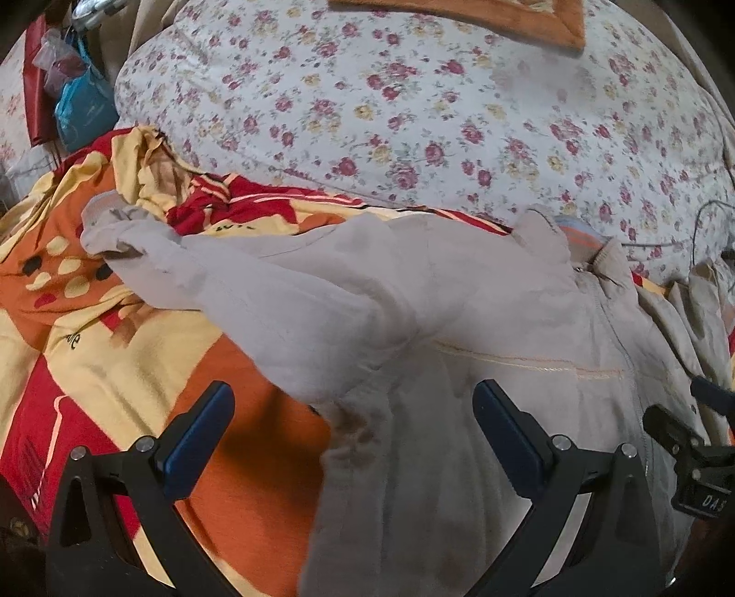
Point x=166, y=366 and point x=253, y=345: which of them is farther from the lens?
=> Point x=166, y=366
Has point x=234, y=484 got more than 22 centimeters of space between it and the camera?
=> No
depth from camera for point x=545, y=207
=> 29 centimeters
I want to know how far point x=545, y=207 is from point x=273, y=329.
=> 35 centimeters
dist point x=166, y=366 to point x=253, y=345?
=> 10 centimeters
